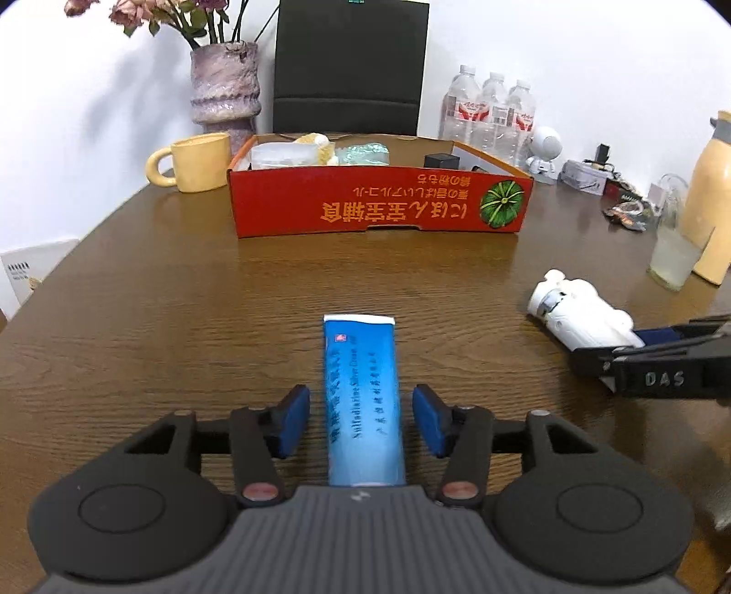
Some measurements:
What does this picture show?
A dark wooden table with assorted items on it, including a box, a mug, a vase of flowers and water bottles, seen from a camera above a black gripper.
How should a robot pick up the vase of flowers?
Grip the vase gently, keeping it upright.
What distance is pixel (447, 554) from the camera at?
Approximately 4.3 centimeters
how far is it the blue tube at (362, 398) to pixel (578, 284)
Approximately 19.1 centimeters
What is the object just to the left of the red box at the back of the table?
It is a yellow mug.
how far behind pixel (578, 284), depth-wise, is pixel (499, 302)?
Approximately 3.5 centimeters
